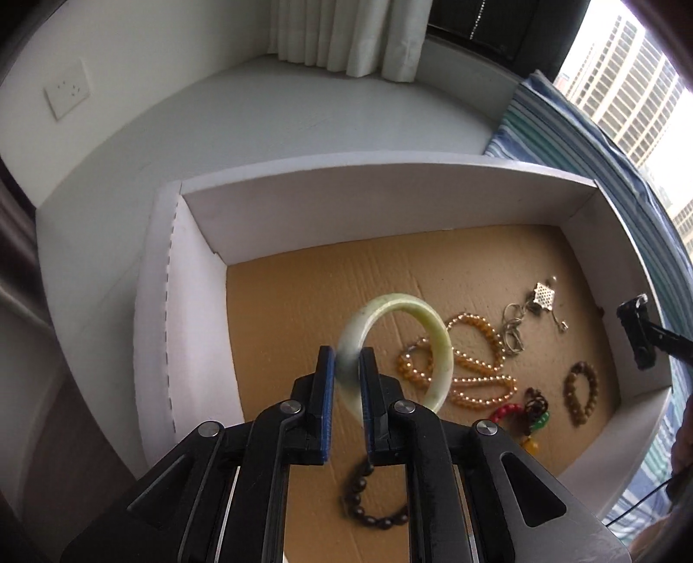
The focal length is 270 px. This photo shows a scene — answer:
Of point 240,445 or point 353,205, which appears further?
point 353,205

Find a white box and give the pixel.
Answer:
(390, 191)

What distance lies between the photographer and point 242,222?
17.7 cm

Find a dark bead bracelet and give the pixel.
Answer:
(368, 503)

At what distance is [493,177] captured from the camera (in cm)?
18.9

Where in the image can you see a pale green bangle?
(438,342)

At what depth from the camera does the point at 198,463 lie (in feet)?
0.16

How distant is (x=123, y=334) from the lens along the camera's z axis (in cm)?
18.4

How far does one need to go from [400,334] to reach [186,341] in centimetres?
15.6

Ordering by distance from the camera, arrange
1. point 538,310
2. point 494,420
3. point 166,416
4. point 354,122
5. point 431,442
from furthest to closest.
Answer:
point 354,122, point 538,310, point 494,420, point 166,416, point 431,442

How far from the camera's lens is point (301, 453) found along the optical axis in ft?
0.21

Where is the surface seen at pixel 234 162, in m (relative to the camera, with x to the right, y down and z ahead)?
(-0.135, -0.153, 0.285)

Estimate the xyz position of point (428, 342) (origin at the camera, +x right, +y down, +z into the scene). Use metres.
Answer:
(0.067, 0.045, 0.203)

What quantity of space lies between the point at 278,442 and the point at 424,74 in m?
0.66

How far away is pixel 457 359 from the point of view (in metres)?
0.20

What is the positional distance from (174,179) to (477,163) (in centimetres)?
33.3

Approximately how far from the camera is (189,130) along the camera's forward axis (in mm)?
315

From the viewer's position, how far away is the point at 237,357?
0.19m

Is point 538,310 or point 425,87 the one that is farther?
point 425,87

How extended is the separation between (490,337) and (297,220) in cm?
19.4
